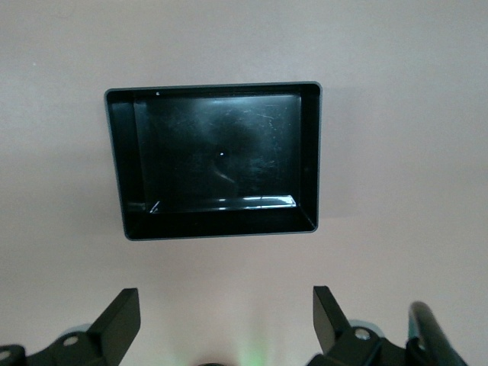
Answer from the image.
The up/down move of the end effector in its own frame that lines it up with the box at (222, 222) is 2.1 in down.
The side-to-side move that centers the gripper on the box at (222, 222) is 1.1 in to the left.
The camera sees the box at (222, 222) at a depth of 21.1 in.
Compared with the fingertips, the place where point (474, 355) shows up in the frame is lower.
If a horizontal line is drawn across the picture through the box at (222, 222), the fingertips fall below it.
